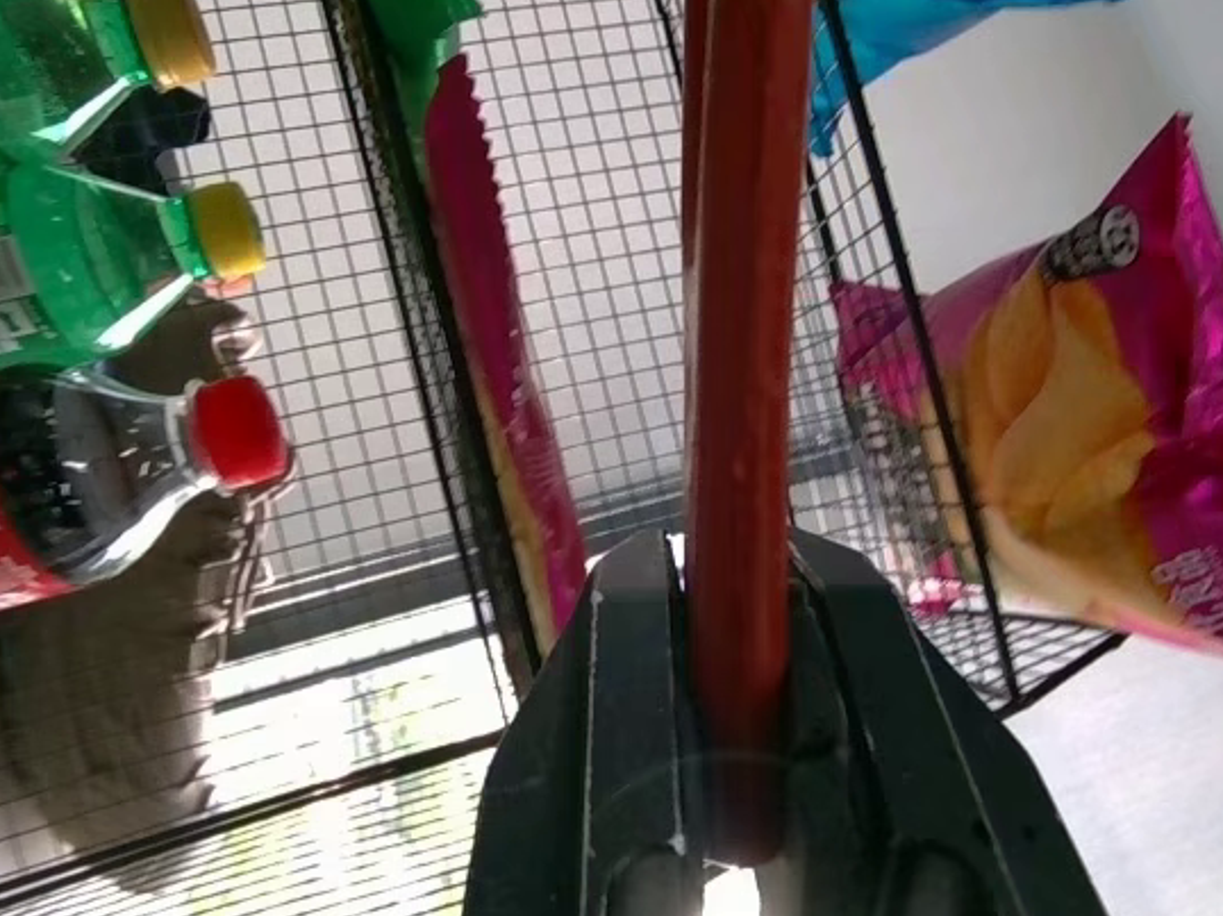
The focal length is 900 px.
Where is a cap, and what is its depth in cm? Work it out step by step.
Position in the image: (162, 7)
Edge pixels: (140, 40), (201, 16)
Apparent size = √((201 − 140)² + (40 − 16)²) = 66 px
Physical size ≈ 1.9 cm
Distance from the camera = focal length × physical size ÷ apparent size = 900 × 1.9 ÷ 66 = 25.9 cm
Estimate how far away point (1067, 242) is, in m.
0.226
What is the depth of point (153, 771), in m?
0.358
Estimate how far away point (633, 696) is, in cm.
6.8
